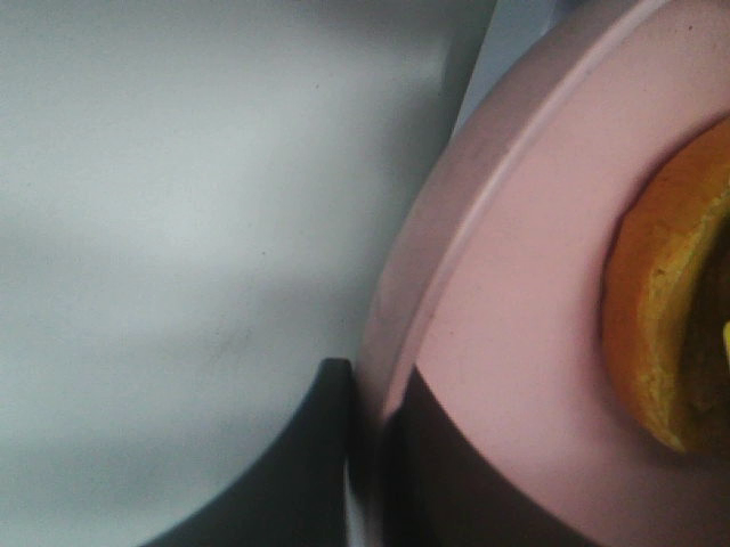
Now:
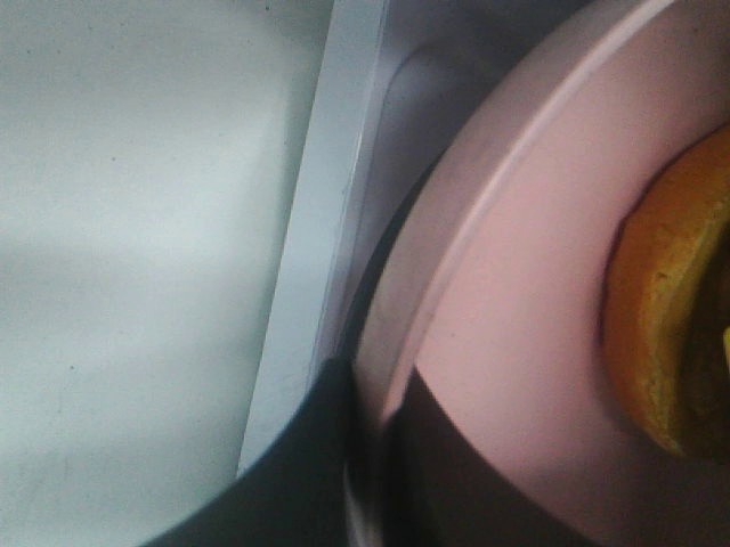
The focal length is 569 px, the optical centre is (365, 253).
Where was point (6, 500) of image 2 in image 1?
[212, 340]
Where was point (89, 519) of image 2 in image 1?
[265, 371]
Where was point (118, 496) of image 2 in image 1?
[287, 358]
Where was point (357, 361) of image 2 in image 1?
on the gripper
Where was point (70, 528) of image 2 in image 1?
[251, 375]
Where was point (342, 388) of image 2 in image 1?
on the gripper
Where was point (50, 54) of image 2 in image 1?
out of view
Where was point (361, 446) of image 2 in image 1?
on the gripper
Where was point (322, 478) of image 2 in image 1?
on the gripper
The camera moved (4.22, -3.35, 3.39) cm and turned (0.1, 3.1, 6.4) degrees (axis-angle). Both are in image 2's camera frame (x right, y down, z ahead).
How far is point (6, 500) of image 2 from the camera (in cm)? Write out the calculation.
Match in image 1: (212, 340)
Lens distortion: small
Without the rotation = (212, 340) rotated by (-0.1, -3.1, -6.4) degrees = (189, 361)
Parallax in x = 189 - 6 = 183 px
Pixels from centre = 189 - 365 = -176 px
Depth = (focal length * move right - pixels from centre * move ahead) / parallax = (569 * 4.22 - (-176) * 3.39) / 183 = (2401.18 - (-596.64)) / 183 = 2997.82 / 183 = 16.4 cm
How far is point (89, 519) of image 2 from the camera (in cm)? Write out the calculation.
Match in image 1: (265, 371)
Lens distortion: small
Without the rotation = (265, 371) rotated by (-0.1, -3.1, -6.4) degrees = (247, 386)
Parallax in x = 247 - 89 = 158 px
Pixels from centre = 247 - 365 = -118 px
Depth = (focal length * move right - pixels from centre * move ahead) / parallax = (569 * 4.22 - (-118) * 3.39) / 158 = (2401.18 - (-400.02)) / 158 = 2801.2 / 158 = 17.7 cm
